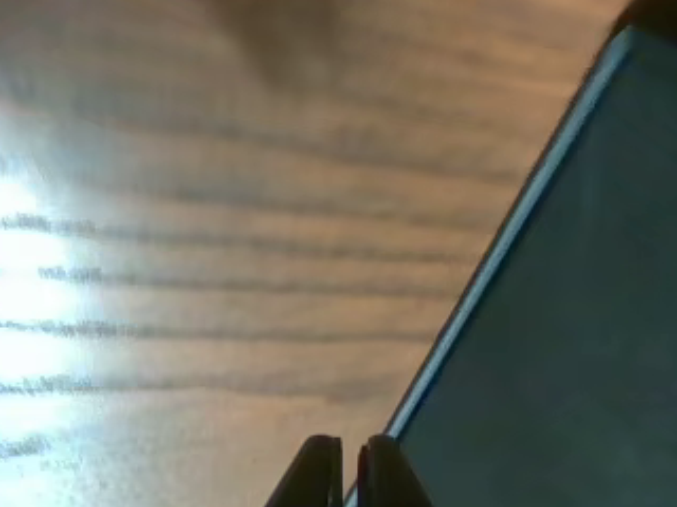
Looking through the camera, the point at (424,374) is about 0.182 meters away.
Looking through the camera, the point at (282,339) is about 0.153 meters away.
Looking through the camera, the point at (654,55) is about 0.127 meters away.
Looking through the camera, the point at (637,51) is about 0.130 meters away.
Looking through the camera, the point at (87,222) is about 0.114 meters away.
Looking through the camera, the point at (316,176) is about 0.127 meters away.
